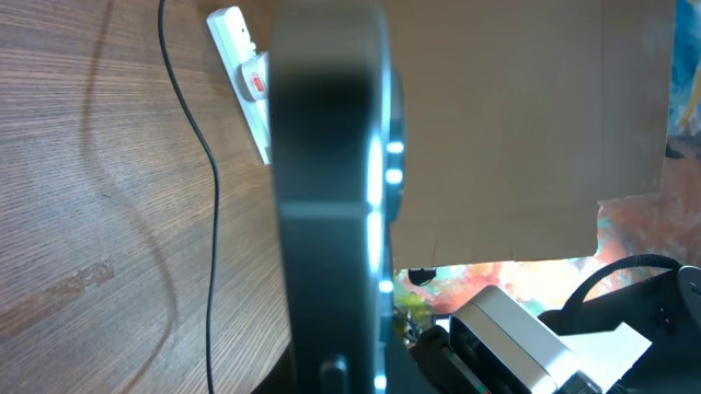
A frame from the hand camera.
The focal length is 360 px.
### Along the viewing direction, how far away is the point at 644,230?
2380 mm

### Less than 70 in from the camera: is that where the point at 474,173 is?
yes

